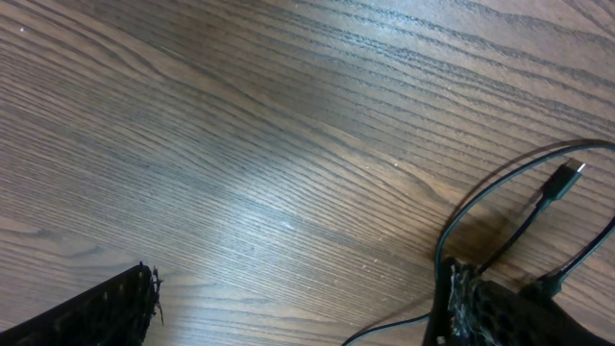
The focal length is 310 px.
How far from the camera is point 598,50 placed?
0.182 m

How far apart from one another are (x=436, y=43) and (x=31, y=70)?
0.233 m

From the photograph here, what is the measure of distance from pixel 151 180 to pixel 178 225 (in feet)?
0.132

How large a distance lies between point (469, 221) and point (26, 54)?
1.008 feet

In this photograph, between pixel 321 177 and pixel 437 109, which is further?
pixel 321 177

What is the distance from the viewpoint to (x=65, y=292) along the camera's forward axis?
261 millimetres

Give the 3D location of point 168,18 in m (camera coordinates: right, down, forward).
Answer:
(-0.076, -0.084, 0.167)

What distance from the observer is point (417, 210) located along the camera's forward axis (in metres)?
0.232

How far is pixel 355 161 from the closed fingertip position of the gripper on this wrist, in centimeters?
12.8

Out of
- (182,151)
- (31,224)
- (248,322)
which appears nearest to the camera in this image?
(182,151)

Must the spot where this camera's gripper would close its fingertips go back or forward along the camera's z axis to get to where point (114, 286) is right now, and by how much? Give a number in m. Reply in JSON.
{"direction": "back", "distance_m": 0.017}

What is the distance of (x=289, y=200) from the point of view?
22.5 cm

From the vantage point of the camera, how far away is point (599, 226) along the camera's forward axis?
0.805 ft

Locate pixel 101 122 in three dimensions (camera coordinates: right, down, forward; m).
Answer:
(-0.129, -0.032, 0.193)

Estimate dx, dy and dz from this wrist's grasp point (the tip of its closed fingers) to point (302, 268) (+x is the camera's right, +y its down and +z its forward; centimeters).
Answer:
(-0.4, 4.4, 16.1)

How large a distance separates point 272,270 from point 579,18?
260 millimetres

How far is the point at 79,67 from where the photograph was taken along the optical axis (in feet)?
0.583

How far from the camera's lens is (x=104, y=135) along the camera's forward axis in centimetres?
19.7

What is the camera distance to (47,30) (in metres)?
0.168

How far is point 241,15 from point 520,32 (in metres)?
0.157

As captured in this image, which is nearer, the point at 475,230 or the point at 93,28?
the point at 93,28

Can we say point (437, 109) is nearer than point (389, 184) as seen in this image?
Yes

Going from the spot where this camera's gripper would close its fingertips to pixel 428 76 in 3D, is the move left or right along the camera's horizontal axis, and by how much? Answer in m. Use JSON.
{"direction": "right", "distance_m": 0.072}

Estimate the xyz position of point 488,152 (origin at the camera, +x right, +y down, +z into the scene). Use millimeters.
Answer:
(122, -14, 211)

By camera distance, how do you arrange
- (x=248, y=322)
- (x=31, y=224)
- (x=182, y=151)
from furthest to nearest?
1. (x=248, y=322)
2. (x=31, y=224)
3. (x=182, y=151)

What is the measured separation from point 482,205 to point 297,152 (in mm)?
145

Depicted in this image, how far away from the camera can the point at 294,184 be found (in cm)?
21.8
